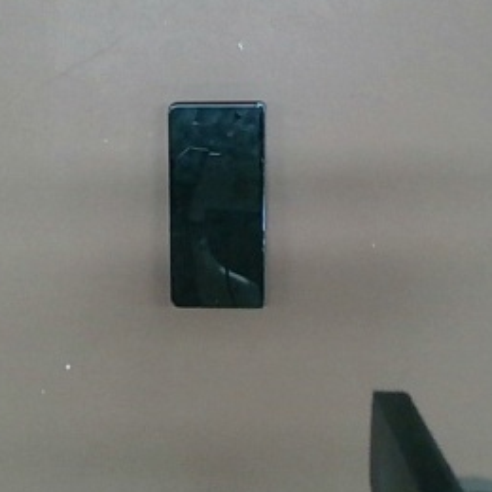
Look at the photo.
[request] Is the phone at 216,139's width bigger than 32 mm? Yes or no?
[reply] yes
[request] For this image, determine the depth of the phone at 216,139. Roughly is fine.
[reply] about 54 cm
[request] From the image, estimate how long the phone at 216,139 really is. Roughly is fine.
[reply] about 15 cm
